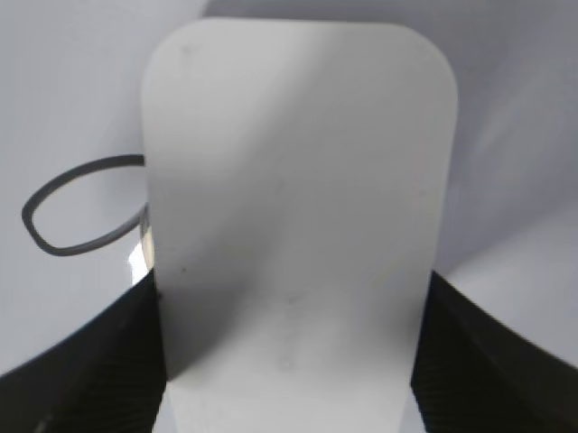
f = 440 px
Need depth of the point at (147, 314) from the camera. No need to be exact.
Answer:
95mm
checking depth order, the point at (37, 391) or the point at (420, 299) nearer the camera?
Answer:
the point at (37, 391)
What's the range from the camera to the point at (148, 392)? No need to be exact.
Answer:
97mm
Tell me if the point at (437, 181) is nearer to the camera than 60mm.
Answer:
no
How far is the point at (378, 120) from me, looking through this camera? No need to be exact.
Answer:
86mm
